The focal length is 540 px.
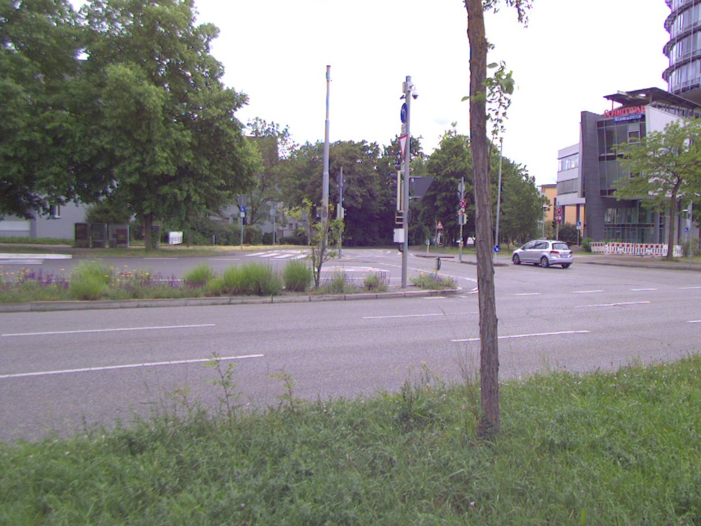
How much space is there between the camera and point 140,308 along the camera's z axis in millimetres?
12091

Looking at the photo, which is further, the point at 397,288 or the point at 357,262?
the point at 357,262

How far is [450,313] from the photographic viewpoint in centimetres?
1179

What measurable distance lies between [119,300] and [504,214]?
41.4 metres

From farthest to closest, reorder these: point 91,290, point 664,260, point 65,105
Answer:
point 664,260 → point 65,105 → point 91,290

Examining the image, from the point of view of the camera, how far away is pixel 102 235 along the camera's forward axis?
34.9 m

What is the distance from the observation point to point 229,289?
44.8 ft

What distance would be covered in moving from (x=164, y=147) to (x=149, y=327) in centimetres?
1912

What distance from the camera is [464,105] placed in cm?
311

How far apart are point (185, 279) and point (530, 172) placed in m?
40.4

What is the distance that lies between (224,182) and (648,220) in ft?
172

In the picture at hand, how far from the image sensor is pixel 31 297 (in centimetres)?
1176

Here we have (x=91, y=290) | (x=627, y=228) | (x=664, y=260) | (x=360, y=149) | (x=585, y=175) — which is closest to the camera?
(x=91, y=290)

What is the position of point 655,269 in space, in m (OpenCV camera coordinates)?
(17.08, 0.34, 29.35)

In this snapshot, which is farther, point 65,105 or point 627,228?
point 627,228

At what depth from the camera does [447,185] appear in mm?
54662

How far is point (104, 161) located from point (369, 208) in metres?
43.2

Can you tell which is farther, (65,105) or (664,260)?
(664,260)

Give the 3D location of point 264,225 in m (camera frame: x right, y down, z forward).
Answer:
(-11.21, -4.80, 71.63)

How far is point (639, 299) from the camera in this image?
48.6ft

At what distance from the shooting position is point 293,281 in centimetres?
1462

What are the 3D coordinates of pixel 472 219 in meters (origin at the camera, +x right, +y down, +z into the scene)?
(0.73, -0.25, 3.19)

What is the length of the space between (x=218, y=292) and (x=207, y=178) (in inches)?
689
